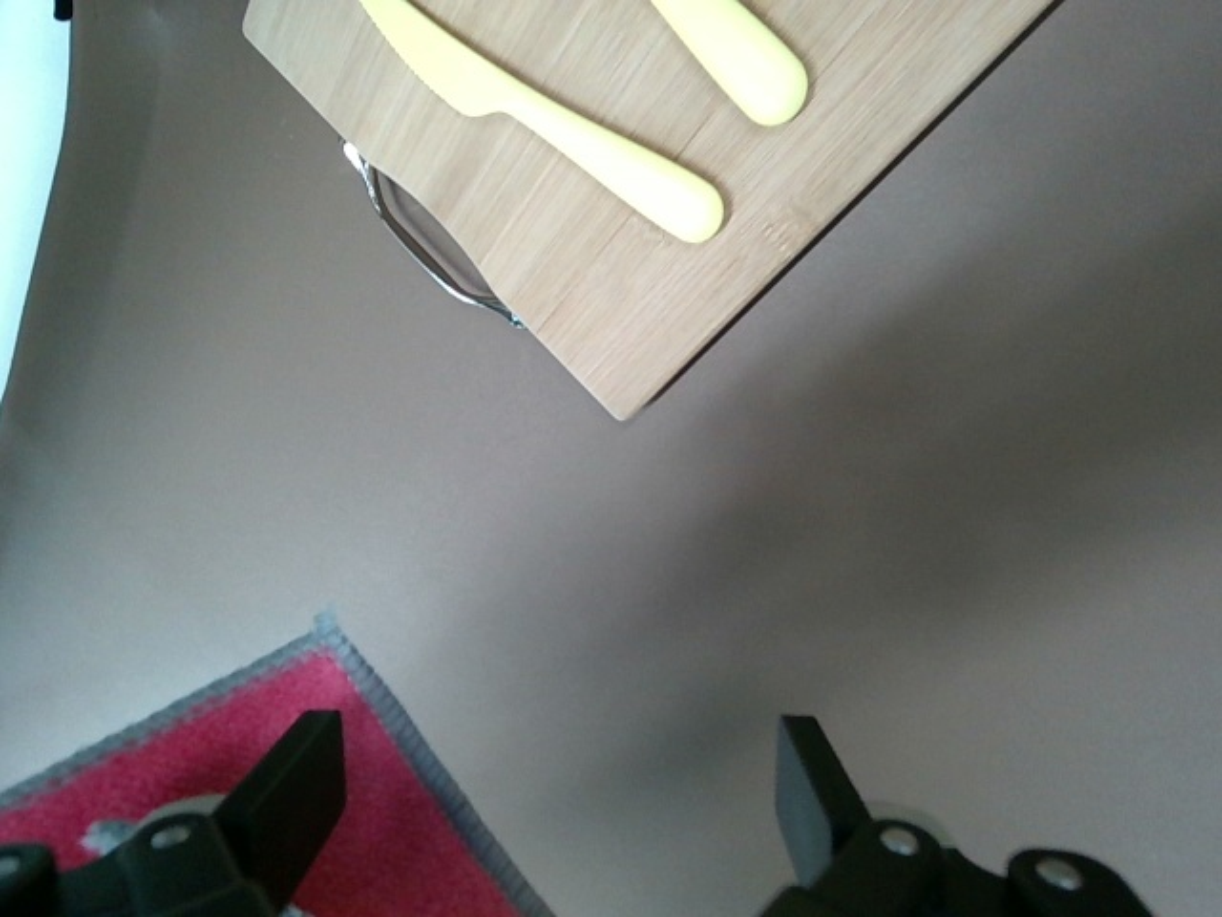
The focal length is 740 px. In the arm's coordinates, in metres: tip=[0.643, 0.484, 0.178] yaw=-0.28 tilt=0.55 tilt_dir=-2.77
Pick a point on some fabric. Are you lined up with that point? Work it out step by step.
Fabric: pixel (409, 849)
Spot straight below the gripper: (767, 443)
Gap right in the picture ≈ -0.022 m
Gap up in the picture ≈ -0.016 m
Picture right, in the arm's axes = (cos(yaw), sin(yaw)) = (cos(-0.28), sin(-0.28)) = (0.961, -0.276)
Picture up, in the arm's axes = (-sin(yaw), cos(yaw)) = (0.276, 0.961)
Move = gap right · picture right + gap up · picture up = -0.022 · (0.961, -0.276) + (-0.016) · (0.276, 0.961) = (-0.026, -0.009) m
Target = tip + move = (0.643, 0.484) + (-0.026, -0.009) = (0.617, 0.475) m
Distance to move = √((-0.026)² + (-0.009)²) = 0.028 m
Lined up (within 0.02 m)? 0.028 ≥ 0.02, so no
